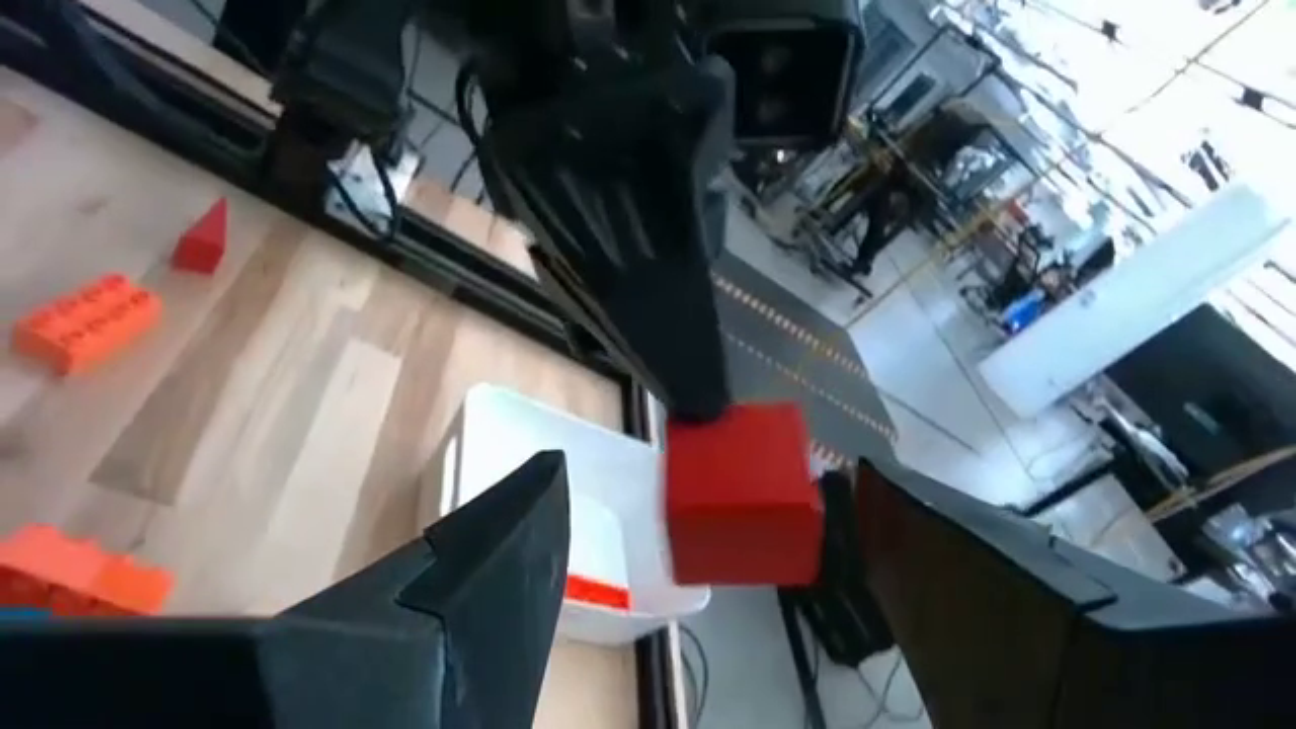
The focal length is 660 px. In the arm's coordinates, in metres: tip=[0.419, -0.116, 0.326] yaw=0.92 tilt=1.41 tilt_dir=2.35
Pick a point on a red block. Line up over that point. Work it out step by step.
Red block: at (744, 507)
Going straight down, the gripper lands: below the image
Gap right in the image: about 0.018 m
Gap up in the image: about 0.015 m
Image right, in the arm's axes = (cos(yaw), sin(yaw)) = (cos(0.92), sin(0.92)) = (0.606, 0.796)
Image up, in the arm's axes = (-sin(yaw), cos(yaw)) = (-0.796, 0.606)
Move = gap right * image right + gap up * image up = 0.018 * (0.606, 0.796) + 0.015 * (-0.796, 0.606) = (-0.001, 0.023) m
Target = tip + move = (0.419, -0.116) + (-0.001, 0.023) = (0.418, -0.093) m
Length of the move = sqrt((-0.001)^2 + 0.023^2) = 0.023 m
Lined up to begin with (within 0.02 m)? 0.023 >= 0.02, so no
